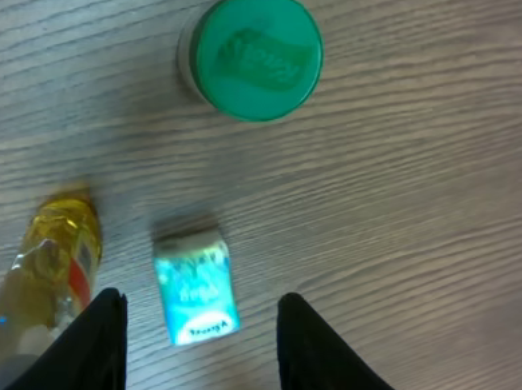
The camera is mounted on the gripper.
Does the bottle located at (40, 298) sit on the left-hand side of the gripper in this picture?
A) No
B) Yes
B
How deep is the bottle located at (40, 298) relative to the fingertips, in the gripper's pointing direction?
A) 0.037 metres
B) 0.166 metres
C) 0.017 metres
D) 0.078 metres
D
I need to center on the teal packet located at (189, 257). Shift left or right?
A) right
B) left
B
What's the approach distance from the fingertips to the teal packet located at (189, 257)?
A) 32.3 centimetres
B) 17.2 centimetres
B
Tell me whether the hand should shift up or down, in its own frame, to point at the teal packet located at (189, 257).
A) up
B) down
B
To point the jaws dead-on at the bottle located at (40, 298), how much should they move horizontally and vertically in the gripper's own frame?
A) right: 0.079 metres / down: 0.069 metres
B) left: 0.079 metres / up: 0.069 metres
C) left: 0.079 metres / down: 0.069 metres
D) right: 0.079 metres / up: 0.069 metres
C
